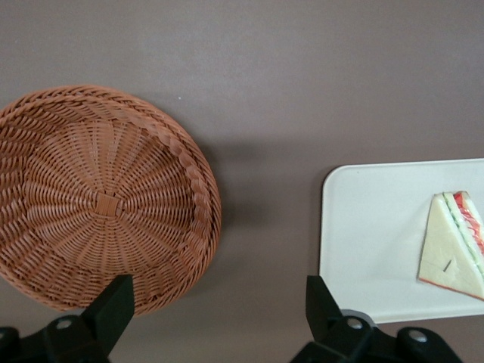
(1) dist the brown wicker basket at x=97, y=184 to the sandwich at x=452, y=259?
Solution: 48.2 centimeters
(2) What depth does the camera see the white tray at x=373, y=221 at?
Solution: 43.1 centimeters
